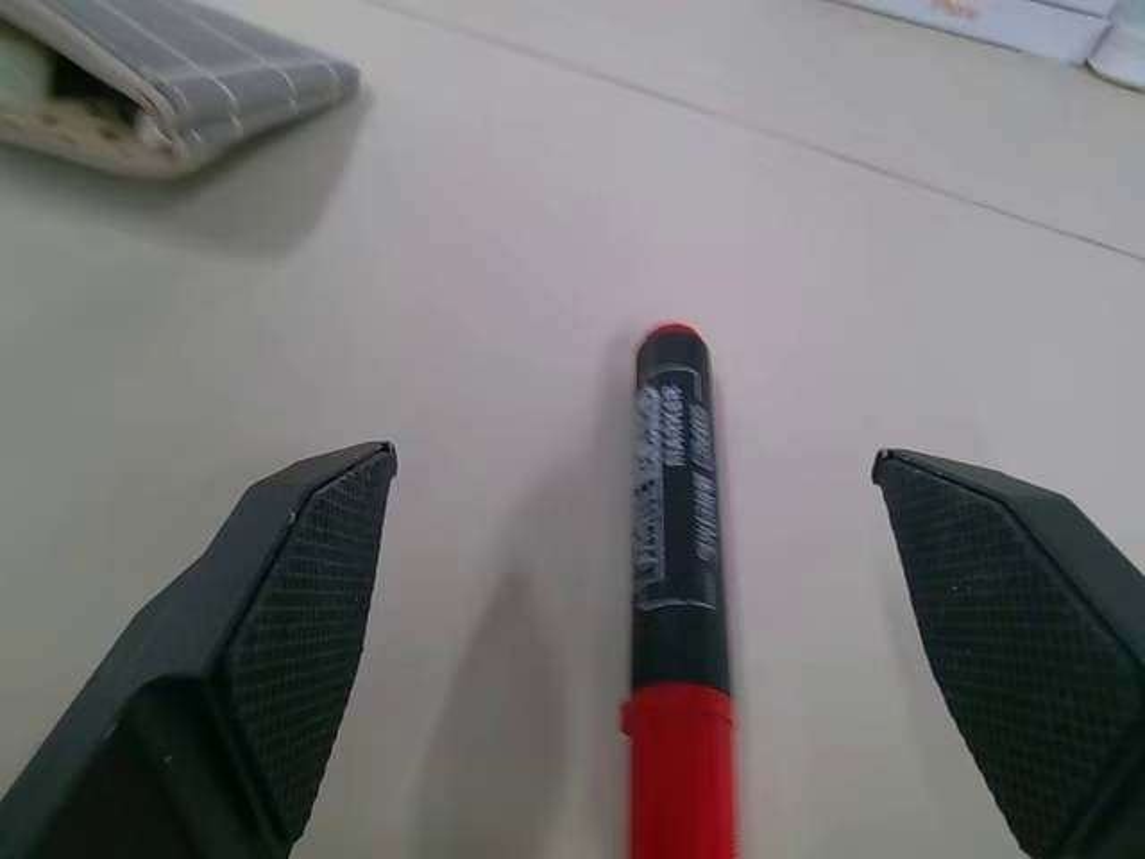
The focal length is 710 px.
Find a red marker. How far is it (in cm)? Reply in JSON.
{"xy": [677, 714], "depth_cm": 11.1}
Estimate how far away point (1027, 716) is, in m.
0.07
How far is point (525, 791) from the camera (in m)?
0.11
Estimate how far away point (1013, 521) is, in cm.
7.0
